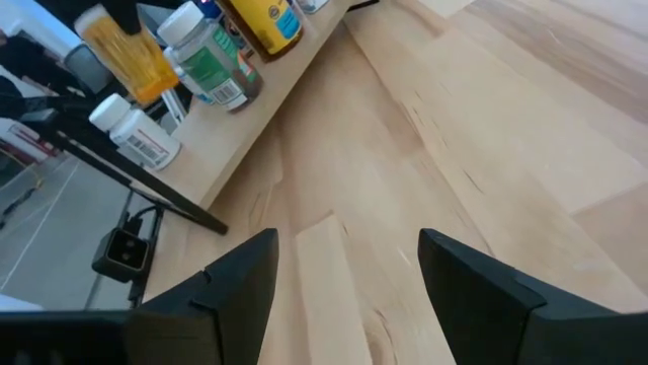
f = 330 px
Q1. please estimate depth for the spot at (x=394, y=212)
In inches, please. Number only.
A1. 9.9

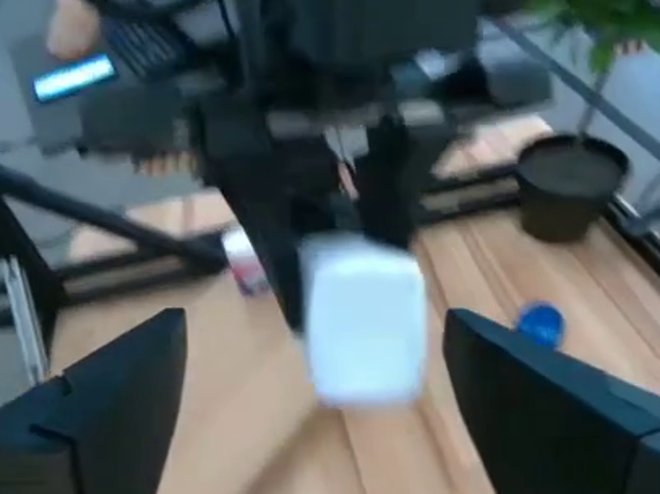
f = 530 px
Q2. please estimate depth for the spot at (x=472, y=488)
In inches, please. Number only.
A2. 19.3

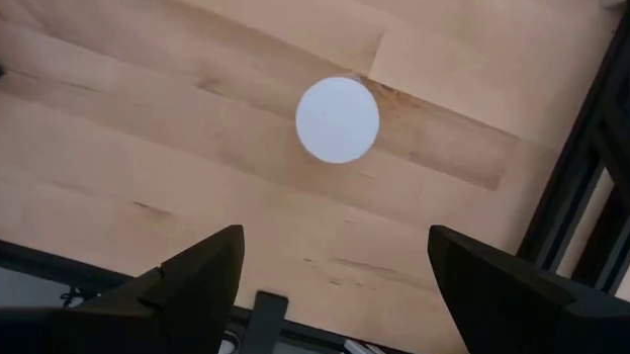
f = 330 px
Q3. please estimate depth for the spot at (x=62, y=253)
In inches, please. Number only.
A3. 9.3

